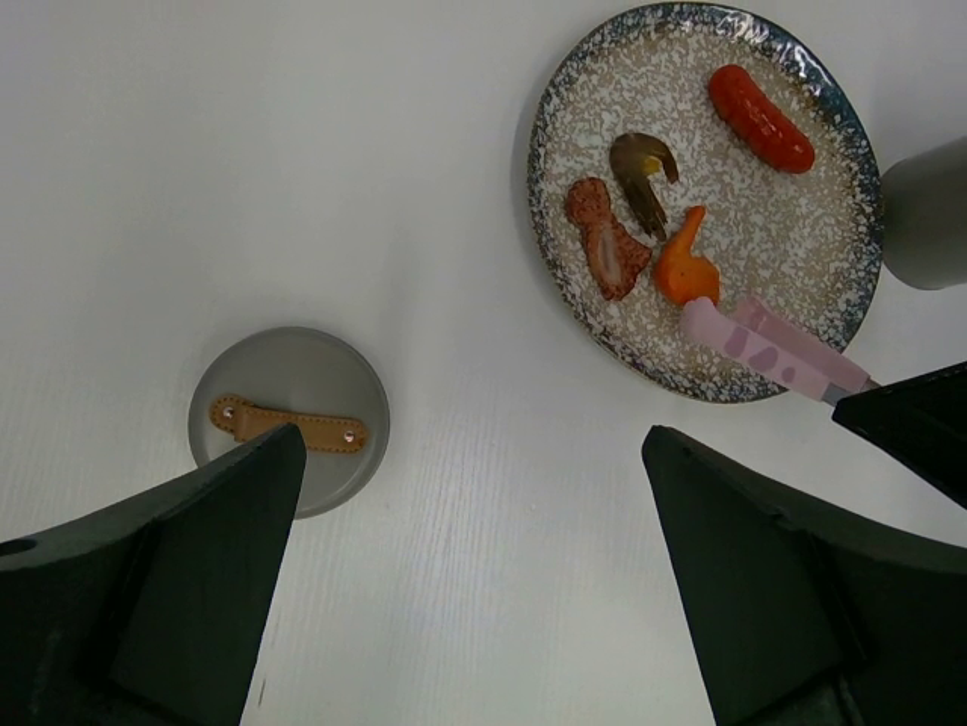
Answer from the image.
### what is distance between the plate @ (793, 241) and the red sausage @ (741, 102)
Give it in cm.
About 10.5 cm apart.

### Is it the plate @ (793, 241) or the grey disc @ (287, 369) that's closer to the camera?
Looks like the grey disc.

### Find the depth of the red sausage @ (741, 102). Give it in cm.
39.0 cm from the camera.

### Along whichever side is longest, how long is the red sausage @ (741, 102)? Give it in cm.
Best guess, 9.3 cm.

